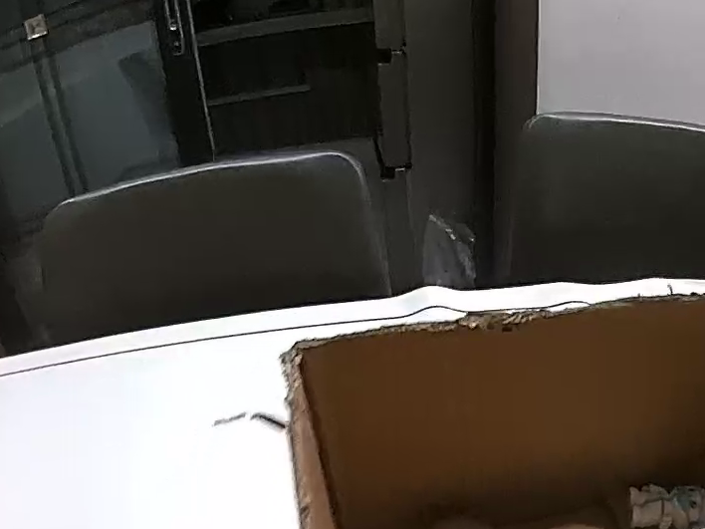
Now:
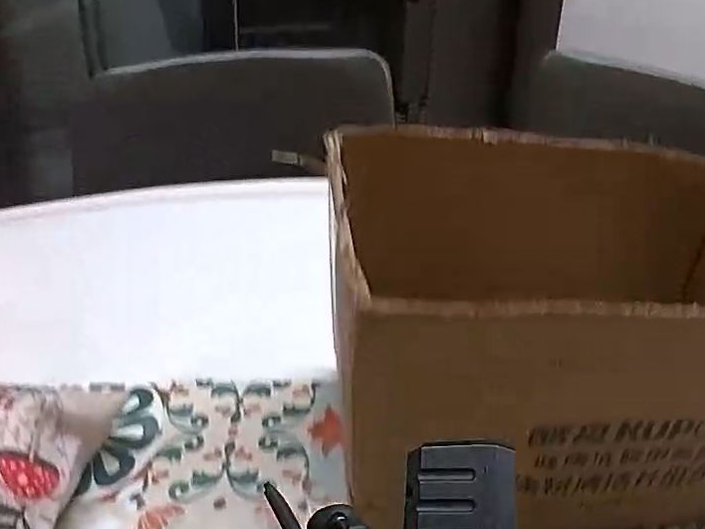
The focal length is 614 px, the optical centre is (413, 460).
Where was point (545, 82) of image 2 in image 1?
[530, 144]
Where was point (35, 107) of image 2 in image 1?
[14, 210]
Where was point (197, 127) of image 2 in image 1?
[166, 254]
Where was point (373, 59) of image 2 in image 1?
[341, 158]
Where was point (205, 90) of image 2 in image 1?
[168, 212]
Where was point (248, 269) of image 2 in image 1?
[233, 438]
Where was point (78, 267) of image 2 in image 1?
[57, 441]
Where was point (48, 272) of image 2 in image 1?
[27, 447]
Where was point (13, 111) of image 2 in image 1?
out of view
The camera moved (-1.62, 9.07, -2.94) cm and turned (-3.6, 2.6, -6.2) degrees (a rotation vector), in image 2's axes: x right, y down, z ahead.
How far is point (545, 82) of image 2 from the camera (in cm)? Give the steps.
In image 1: (530, 144)
Lens distortion: too large to triangulate
Depth ~ 66.2 cm
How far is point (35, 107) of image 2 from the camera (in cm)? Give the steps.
In image 1: (14, 210)
Lens distortion: too large to triangulate
Depth ~ 118.7 cm
